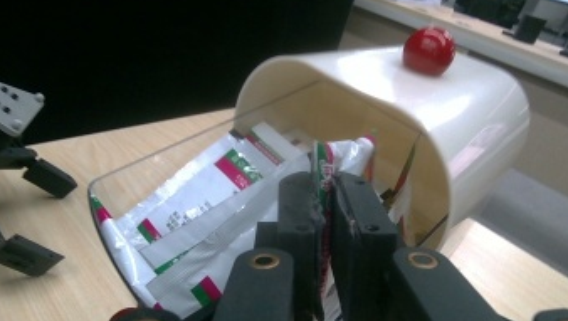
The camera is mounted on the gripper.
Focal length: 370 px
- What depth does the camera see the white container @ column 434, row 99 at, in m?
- 0.162 m
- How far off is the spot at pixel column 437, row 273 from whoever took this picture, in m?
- 0.064 m
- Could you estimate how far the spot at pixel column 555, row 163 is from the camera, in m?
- 1.283 m
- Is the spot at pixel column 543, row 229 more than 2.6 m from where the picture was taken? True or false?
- false
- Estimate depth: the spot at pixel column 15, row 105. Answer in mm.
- 249 mm
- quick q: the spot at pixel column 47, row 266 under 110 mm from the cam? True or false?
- false
